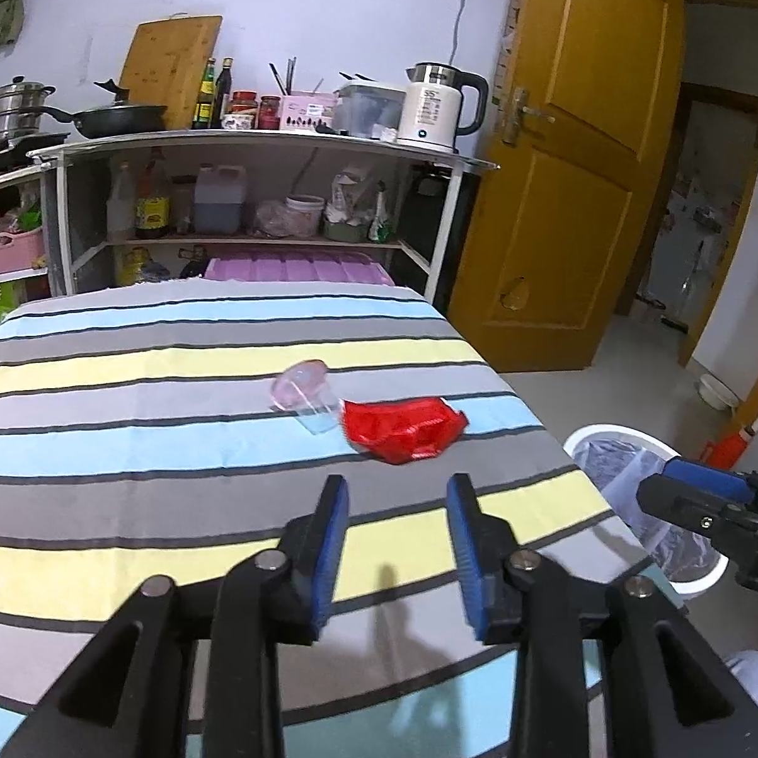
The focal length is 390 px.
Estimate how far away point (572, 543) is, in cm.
22.7
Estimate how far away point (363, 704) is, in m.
0.13
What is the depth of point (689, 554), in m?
0.34
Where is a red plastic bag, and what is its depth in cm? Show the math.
Location: (419, 428)
Opposite edges: (345, 433), (463, 428)
Size in the image = sqrt((463 - 345)^2 + (433 - 428)^2) = 118 px
Actual size ≈ 8.9 cm
Distance = focal length * actual size / size in the image = 390 * 8.9 / 118 = 29.4 cm
